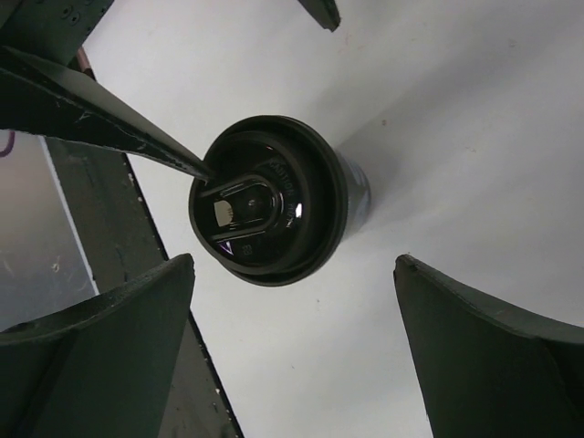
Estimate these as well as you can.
> Length of the straight line joining pixel (271, 295) and the cup at (270, 201), in millimeters? Return JSON.
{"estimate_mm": 154}
> If I drew a straight line from pixel (170, 157) to pixel (449, 76), how long would it be, in millimeters? Return JSON.
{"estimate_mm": 186}
> What margin of depth does pixel (486, 156) have over the cup at (270, 201), in millimeters? Return JSON.
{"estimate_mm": 50}
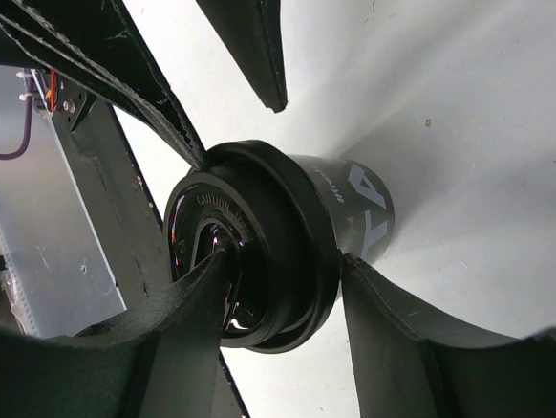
> Length of the straight line joining the cup at (360, 209) and pixel (74, 180), in millimeters? Return JSON.
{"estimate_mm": 408}
> If I drew a straight line from pixel (412, 383) to pixel (288, 301), how long would it be, in millimeters? Return JSON.
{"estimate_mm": 70}
> What margin of depth does pixel (256, 213) have over pixel (412, 383), in millimeters? Return JSON.
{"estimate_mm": 62}
